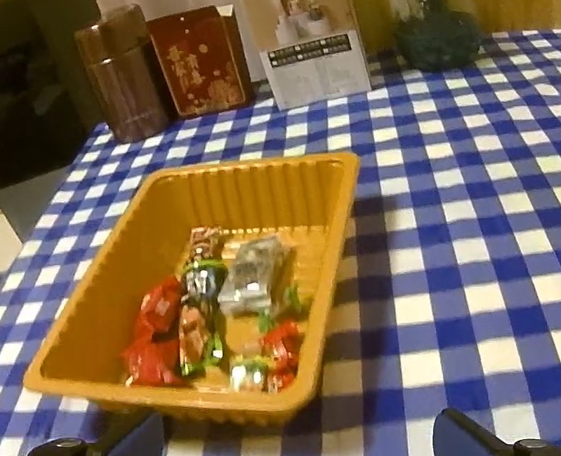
Question: Depth estimate for the spot at pixel (155, 333), please.
A. 31.9 inches
B. 16.2 inches
C. 8.3 inches
Answer: B.

Question: Depth estimate for the spot at pixel (163, 295), please.
A. 16.7 inches
B. 32.3 inches
C. 8.6 inches
D. 4.4 inches
Answer: A.

Question: Depth estimate for the spot at pixel (166, 297), please.
A. 9.9 inches
B. 28.3 inches
C. 16.7 inches
Answer: C.

Question: Depth estimate for the spot at pixel (500, 431), please.
A. 11.1 inches
B. 1.9 inches
C. 3.4 inches
D. 6.2 inches
Answer: A.

Question: Depth estimate for the spot at pixel (273, 322), please.
A. 16.1 inches
B. 31.6 inches
Answer: A.

Question: Depth estimate for the spot at pixel (316, 428), please.
A. 12.8 inches
B. 8.8 inches
Answer: A.

Question: Estimate how far from the lens the spot at pixel (558, 311) is.
A. 3.5 inches
B. 13.4 inches
C. 6.9 inches
D. 1.8 inches
Answer: B.

Question: Using depth, how far is the spot at pixel (558, 311) from the spot at pixel (500, 431)?
A. 4.3 inches
B. 2.0 inches
Answer: A.

